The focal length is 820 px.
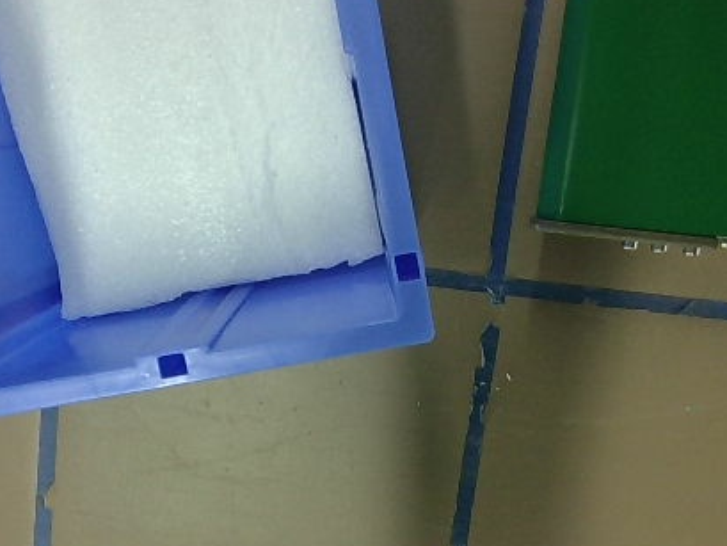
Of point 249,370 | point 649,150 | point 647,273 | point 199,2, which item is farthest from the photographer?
point 647,273

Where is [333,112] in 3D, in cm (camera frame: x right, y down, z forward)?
(-1.5, -7.8, 40.5)

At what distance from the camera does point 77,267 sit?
409mm

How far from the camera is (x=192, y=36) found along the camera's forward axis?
1.313 feet

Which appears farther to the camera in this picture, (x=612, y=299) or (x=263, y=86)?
(x=612, y=299)

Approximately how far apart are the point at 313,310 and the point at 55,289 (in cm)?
15.4

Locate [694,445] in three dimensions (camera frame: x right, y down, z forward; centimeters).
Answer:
(18.6, 9.7, 46.5)

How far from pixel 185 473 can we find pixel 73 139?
0.644 ft

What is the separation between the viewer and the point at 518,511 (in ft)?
1.55

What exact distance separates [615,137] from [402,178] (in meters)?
0.12

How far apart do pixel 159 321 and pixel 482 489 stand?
0.21 m

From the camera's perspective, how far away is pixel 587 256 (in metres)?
0.45

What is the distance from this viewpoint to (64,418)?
46.3 centimetres

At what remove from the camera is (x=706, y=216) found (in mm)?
372

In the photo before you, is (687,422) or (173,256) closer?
(173,256)

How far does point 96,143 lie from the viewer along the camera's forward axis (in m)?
0.40

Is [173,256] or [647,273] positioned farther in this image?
[647,273]

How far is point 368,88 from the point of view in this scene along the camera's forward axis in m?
0.30

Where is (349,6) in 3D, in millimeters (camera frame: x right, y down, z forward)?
(-5, -95, 295)

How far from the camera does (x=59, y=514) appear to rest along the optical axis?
472 millimetres

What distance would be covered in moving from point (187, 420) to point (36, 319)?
10.8cm

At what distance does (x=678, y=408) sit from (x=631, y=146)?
170 mm

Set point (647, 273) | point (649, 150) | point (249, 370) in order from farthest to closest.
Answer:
point (647, 273) > point (649, 150) > point (249, 370)
